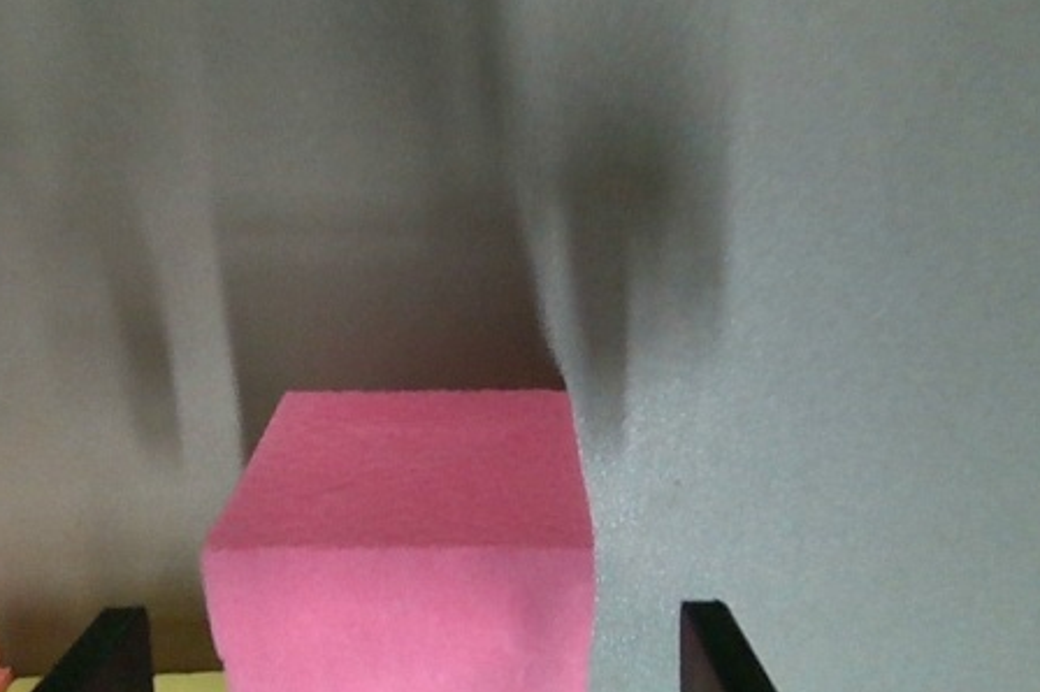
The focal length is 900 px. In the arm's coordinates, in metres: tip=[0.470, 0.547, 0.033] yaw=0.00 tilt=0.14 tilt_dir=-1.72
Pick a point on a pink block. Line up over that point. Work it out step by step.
Pink block: at (407, 621)
Spot straight below the gripper: (417, 614)
Gap right in the image: about 0.001 m
Gap up in the image: about 0.019 m
Image right, in the arm's axes = (cos(yaw), sin(yaw)) = (cos(0.00), sin(0.00)) = (1.000, 0.000)
Image up, in the arm's axes = (-sin(yaw), cos(yaw)) = (0.000, 1.000)
Move = gap right * image right + gap up * image up = 0.001 * (1.000, 0.000) + 0.019 * (0.000, 1.000) = (0.001, 0.019) m
Target = tip + move = (0.470, 0.547) + (0.001, 0.019) = (0.471, 0.566) m
Distance to move = sqrt(0.001^2 + 0.019^2) = 0.019 m
Lined up before the move (within 0.02 m)? 0.019 < 0.02, so yes
